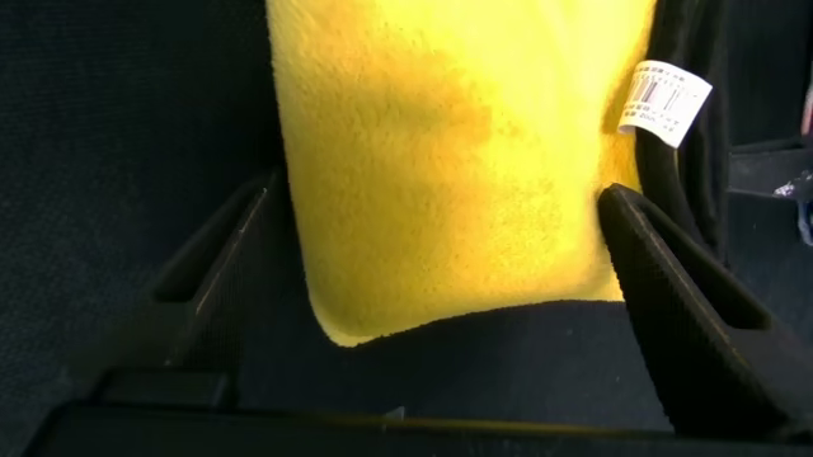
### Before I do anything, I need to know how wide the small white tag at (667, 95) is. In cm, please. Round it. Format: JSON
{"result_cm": 2}

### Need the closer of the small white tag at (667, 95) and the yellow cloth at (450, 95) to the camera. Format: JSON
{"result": "yellow cloth"}

